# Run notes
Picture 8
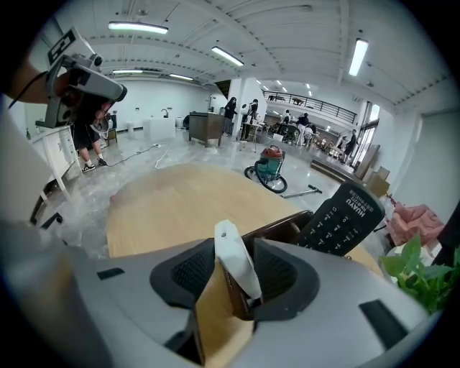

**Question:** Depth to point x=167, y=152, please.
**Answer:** About 6.0 feet from the camera.

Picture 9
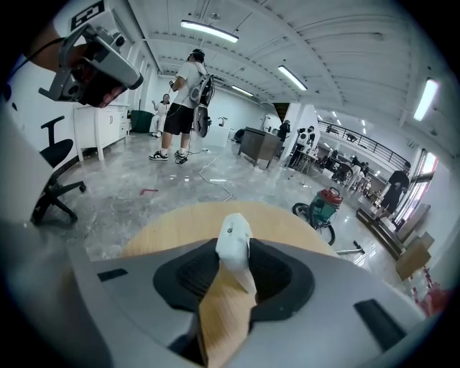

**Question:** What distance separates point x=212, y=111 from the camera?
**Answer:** Approximately 16.1 feet.

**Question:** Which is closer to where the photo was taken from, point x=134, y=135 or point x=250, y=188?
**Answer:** Point x=250, y=188 is nearer.

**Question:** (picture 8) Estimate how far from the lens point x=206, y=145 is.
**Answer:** Point x=206, y=145 sits about 7.7 feet away.

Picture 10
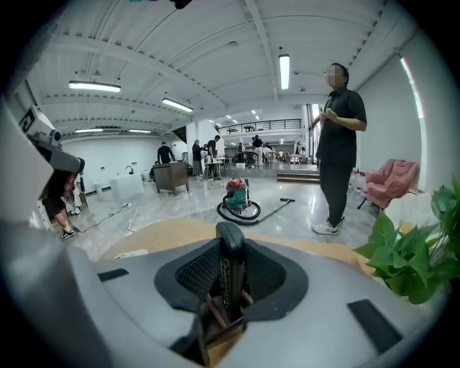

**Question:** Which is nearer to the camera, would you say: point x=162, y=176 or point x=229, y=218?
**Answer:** Should be point x=229, y=218.

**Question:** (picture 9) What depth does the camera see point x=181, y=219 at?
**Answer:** About 0.7 feet from the camera.

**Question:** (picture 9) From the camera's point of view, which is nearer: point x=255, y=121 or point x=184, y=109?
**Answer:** Point x=184, y=109, I think.

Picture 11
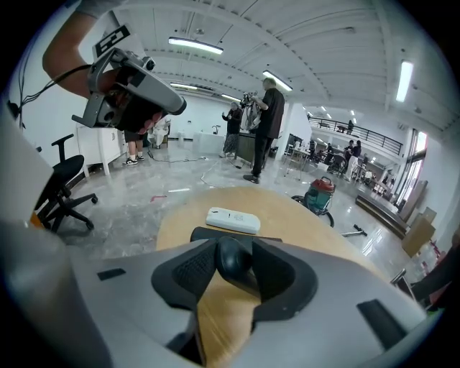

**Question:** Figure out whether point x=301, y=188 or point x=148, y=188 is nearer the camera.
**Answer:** Point x=148, y=188 is closer to the camera.

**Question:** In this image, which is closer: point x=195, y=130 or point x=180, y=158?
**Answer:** Point x=180, y=158, I think.

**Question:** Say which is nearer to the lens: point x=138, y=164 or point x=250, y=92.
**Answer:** Point x=138, y=164, it seems.

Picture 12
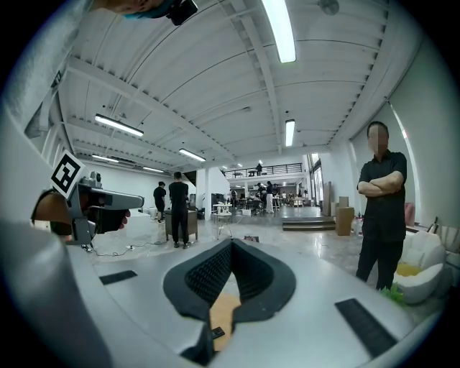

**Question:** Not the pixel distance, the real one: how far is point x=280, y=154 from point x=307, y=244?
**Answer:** Roughly 10.1 feet in a straight line.

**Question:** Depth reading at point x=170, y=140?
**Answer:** 9.9 feet from the camera.

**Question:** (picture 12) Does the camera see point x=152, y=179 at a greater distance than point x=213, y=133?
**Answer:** Yes

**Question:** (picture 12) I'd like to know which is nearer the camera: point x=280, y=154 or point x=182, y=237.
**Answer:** Point x=182, y=237 is closer to the camera.

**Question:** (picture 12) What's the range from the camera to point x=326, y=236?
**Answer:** Approximately 6.9 feet.

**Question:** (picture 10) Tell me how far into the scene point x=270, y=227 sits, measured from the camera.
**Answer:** Depth: 3.7 feet.

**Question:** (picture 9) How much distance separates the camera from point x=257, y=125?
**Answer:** Estimated at 19.3 feet.

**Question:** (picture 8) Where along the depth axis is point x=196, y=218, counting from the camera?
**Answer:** I'd estimate 0.8 feet.

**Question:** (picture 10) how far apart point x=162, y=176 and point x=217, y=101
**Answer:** Estimated: 9.9 feet.

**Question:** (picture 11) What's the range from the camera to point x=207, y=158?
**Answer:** About 8.7 feet.

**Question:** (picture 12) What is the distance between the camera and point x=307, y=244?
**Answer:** Approximately 6.3 feet.

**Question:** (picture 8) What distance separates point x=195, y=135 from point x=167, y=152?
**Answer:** Around 3.0 feet, point to point.

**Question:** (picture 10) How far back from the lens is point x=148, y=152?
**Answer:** That's 15.9 feet.

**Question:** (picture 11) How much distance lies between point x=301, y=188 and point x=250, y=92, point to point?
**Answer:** Around 15.9 feet.

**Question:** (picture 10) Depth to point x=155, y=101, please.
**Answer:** 8.5 feet or so.

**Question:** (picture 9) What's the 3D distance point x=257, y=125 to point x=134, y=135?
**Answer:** I get 19.6 feet.

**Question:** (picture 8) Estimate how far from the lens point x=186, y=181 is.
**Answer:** 1.2 feet, roughly.

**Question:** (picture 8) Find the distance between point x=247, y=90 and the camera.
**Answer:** Close to 12.3 feet.

